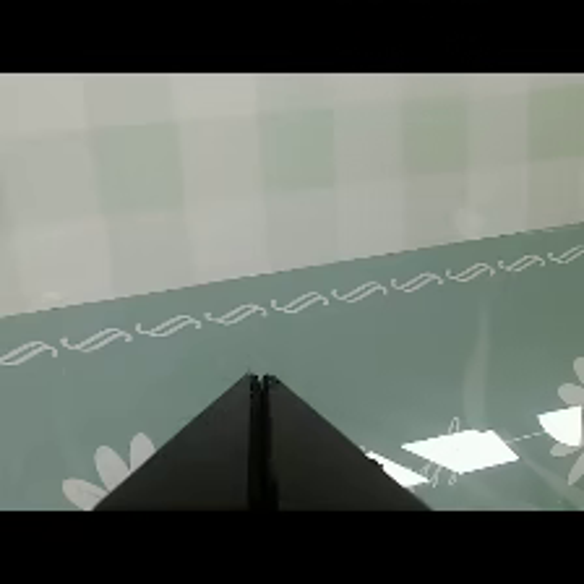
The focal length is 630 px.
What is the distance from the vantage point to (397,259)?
348mm

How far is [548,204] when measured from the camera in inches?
14.65

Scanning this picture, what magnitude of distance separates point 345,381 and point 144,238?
139 millimetres

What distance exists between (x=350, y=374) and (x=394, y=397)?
3.4 centimetres

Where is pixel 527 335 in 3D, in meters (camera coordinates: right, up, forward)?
(0.159, -0.020, 0.389)

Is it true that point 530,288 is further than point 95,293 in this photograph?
Yes

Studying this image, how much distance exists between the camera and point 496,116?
1.140 ft

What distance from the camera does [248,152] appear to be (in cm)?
30.8

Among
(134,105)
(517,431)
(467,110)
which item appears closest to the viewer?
(134,105)

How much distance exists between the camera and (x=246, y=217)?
0.315 m

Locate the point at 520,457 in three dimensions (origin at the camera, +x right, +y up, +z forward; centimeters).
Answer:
(16.2, -10.2, 40.8)

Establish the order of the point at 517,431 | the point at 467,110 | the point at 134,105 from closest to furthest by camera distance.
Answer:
the point at 134,105 → the point at 467,110 → the point at 517,431

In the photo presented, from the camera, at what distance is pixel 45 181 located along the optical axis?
0.924ft

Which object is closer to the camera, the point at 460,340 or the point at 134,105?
the point at 134,105

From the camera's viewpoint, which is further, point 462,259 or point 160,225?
point 462,259

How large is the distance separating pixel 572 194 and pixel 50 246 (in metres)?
0.298

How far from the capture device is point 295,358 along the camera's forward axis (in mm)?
342

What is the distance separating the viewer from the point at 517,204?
14.38 inches

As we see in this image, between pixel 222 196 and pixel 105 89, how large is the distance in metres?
0.072

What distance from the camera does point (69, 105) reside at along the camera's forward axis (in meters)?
0.278

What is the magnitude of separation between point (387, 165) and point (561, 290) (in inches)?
5.79

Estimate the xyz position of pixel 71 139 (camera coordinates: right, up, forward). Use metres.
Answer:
(-0.090, 0.073, 0.281)

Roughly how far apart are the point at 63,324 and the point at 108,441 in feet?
0.215
